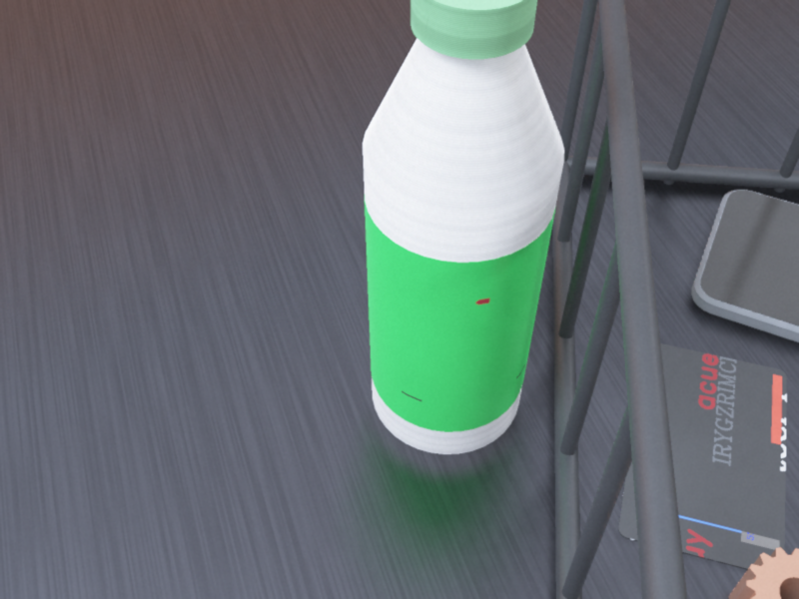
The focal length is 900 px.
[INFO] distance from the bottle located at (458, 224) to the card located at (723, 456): 153 millimetres.
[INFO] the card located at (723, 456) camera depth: 321 millimetres.
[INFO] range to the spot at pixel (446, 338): 271 millimetres.
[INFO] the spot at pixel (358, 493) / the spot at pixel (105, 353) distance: 117 millimetres.
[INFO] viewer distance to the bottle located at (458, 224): 234 millimetres.
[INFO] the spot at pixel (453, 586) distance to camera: 291 millimetres.
